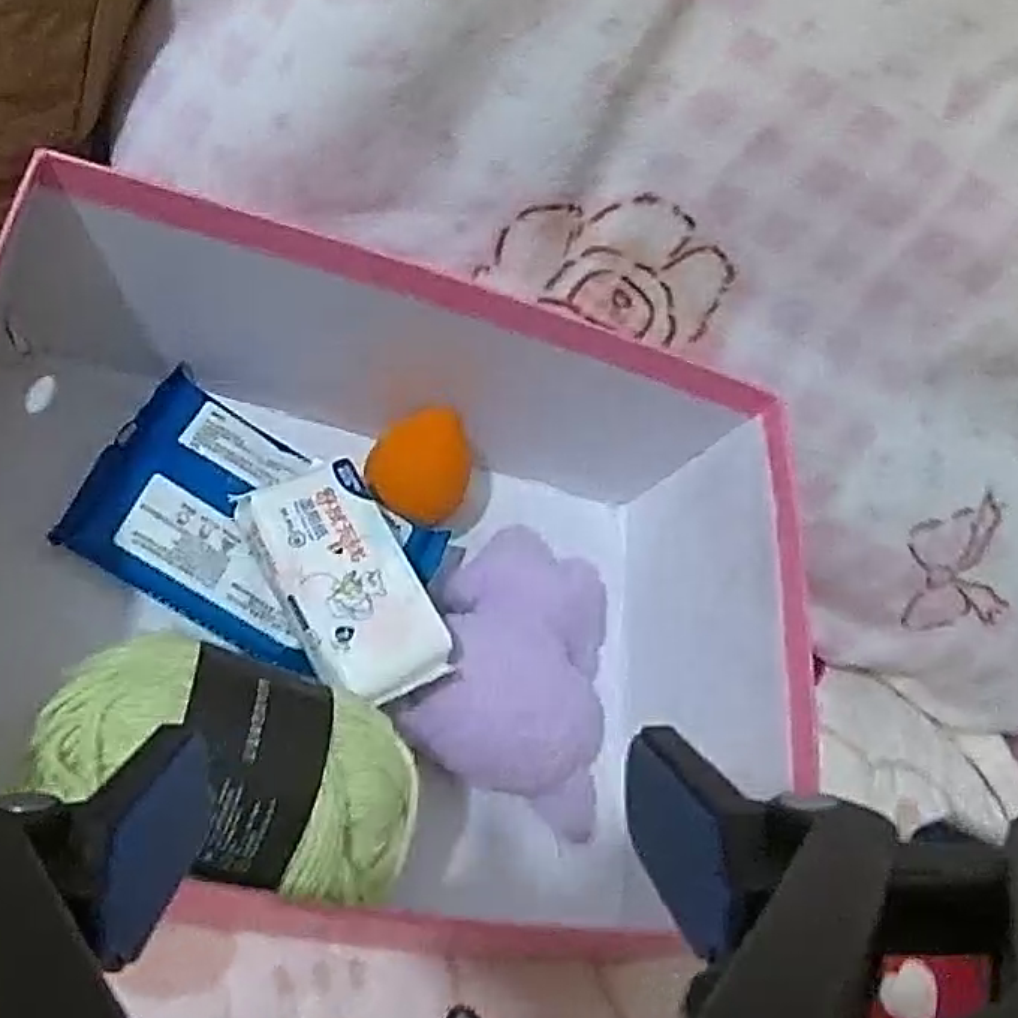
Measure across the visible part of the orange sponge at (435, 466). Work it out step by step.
Actual size ~ 3.9 cm
Edges: (376, 437), (470, 484)
Size in the image = sqrt((470 - 376)**2 + (484 - 437)**2) = 105 px
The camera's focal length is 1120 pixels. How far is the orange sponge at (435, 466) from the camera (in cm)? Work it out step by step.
Depth = focal length * actual size / size in the image = 1120 * 3.9 / 105 = 41.6 cm
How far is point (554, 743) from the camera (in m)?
0.392
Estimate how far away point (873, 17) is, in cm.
33.5
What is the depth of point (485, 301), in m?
0.370
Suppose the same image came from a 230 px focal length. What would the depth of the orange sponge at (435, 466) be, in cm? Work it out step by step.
Depth = focal length * actual size / size in the image = 230 * 3.9 / 105 = 8.5 cm
